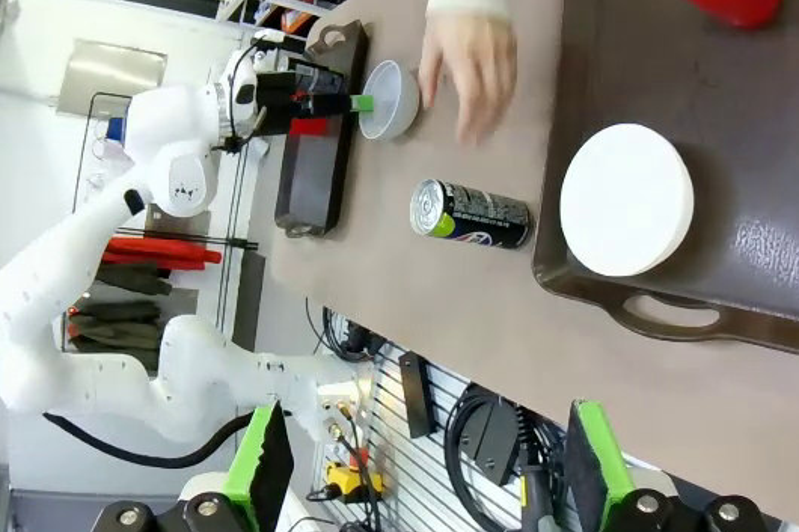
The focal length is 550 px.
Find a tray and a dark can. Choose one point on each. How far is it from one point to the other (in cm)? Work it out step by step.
Tray: at (757, 107), depth ≈ 33.6 cm
Dark can: at (459, 213), depth ≈ 48.3 cm
Difference in the image plane ≈ 22.4 cm
Depth difference = 48.3 - 33.6 = 14.7 cm
Straight-line distance = sqrt(difference in the image plane^2 + depth difference^2) = sqrt(22.4^2 + 14.7^2) = 26.8 cm
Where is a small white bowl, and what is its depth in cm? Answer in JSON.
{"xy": [391, 85], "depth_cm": 74.7}
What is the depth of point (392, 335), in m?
0.741
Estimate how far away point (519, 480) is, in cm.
69.8
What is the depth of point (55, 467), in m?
3.693
